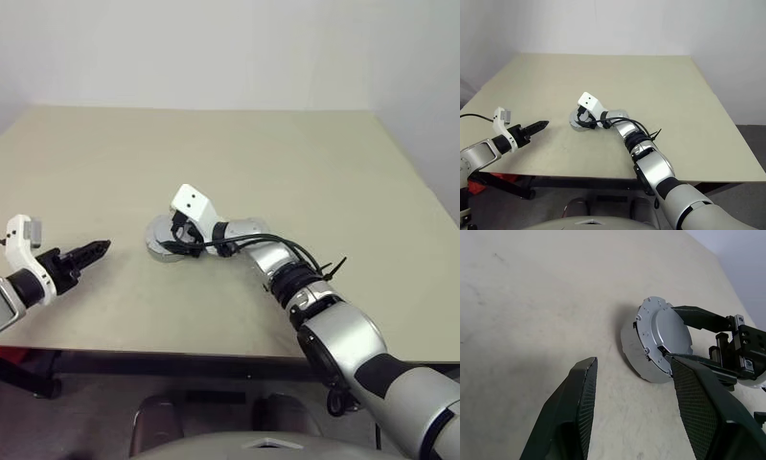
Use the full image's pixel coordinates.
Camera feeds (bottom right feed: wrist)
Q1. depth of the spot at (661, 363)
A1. 16.7 cm.

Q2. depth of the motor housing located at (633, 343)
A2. 17.1 cm.

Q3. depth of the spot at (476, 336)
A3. 12.5 cm.

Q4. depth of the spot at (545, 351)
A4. 14.8 cm.

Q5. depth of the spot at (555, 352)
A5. 15.2 cm.

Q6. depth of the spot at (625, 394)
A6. 17.4 cm.

